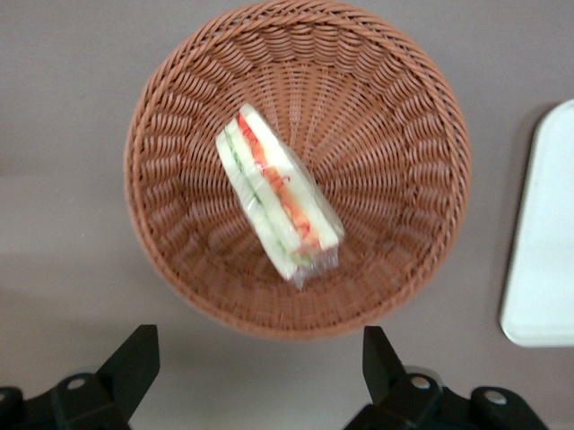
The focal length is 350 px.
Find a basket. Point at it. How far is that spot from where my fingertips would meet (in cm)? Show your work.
Where the fingertips would meet: pixel (263, 330), depth ≈ 16.3 cm
Basket: pixel (169, 134), depth ≈ 30.6 cm
Ahead = object depth - fingertip depth = 30.6 - 16.3 = 14.3 cm
Right of the fingertips ≈ -9.3 cm
Down from the fingertips ≈ -12.7 cm
Total distance = √(ahead² + right² + down²) = √(14.3² + (-9.3)² + (-12.7)²) = 21.3 cm
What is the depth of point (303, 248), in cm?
23.8
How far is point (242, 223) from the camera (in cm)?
34.7
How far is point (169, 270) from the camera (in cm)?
31.8
